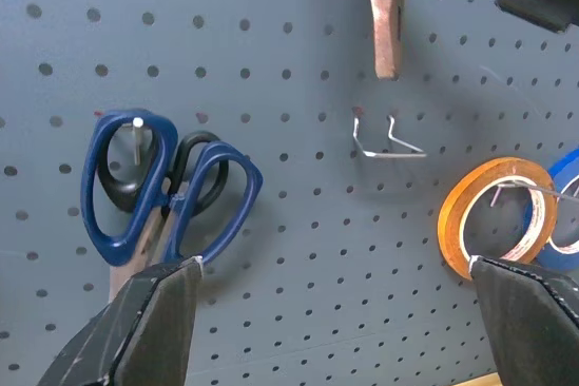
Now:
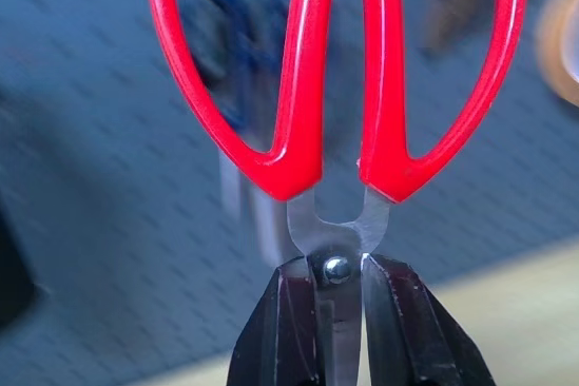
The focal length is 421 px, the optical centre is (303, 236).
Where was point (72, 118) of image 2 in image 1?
out of view
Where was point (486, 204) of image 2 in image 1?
[361, 340]
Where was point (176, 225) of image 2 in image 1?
[20, 333]
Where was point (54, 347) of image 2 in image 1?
out of view
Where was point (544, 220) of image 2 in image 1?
[408, 359]
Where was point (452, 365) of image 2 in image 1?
on the gripper
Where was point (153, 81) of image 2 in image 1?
[31, 175]
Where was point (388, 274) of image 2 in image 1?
on the gripper
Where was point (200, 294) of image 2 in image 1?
out of view
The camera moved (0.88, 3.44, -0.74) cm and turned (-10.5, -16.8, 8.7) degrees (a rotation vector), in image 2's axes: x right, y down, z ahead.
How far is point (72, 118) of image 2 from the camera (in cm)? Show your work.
Same point in image 1: out of view, so can't triangulate
Estimated depth ≈ 24.6 cm
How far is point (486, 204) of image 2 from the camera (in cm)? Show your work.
Same point in image 1: (361, 340)
Lens distortion: small
Without the rotation = (361, 340) rotated by (10.5, 16.8, -8.7) degrees = (503, 246)
Parallax in y = 246 - 204 = 42 px
Pixels from centre = 246 - 236 = 10 px
Depth = (focal length * move down - pixels from centre * move ahead) / parallax = (421 * 3.44 - 10 * (-0.74)) / 42 = (1448.24 - (-7.4)) / 42 = 1455.64 / 42 = 34.7 cm
